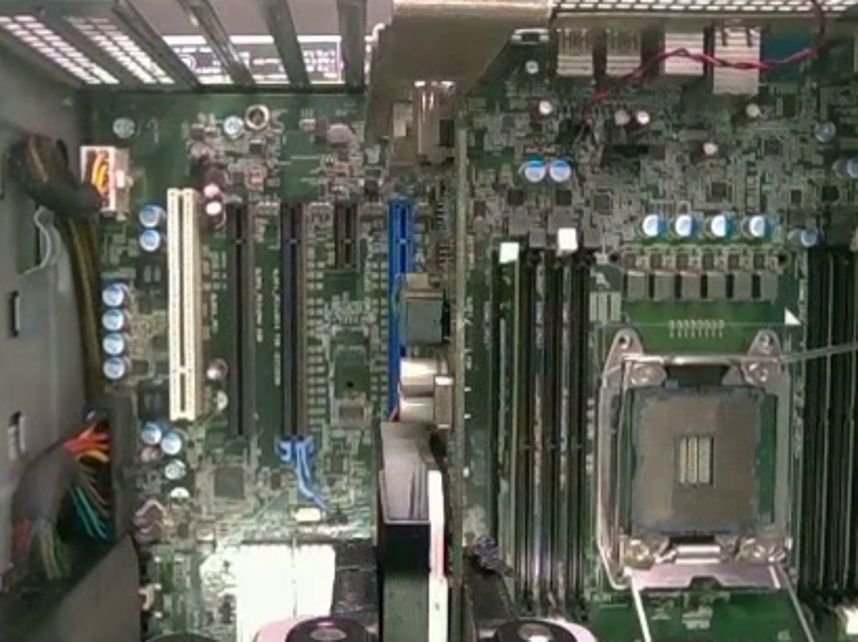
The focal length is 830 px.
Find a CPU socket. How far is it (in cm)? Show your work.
Position in the image: (695, 427)
Edge pixels: (692, 583), (695, 355)
Span in the image = sqrt((695 - 692)^2 + (583 - 355)^2) = 228 px
Physical span ≈ 8.8 cm
Distance from the camera = focal length * physical span / span in the image = 830 * 8.8 / 228 = 32.0 cm
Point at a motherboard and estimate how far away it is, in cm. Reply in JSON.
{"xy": [639, 291], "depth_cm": 31.5}
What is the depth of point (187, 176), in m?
0.316
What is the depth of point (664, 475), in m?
0.323
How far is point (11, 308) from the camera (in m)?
0.258
